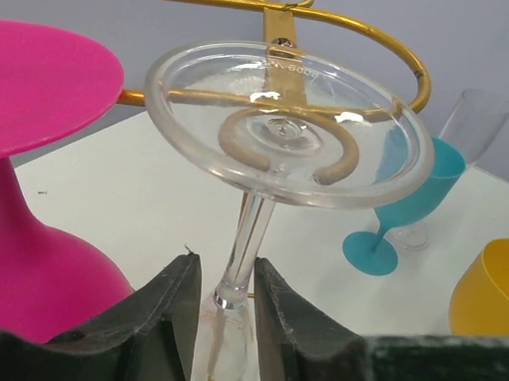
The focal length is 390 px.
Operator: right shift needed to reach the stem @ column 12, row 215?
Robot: Nope
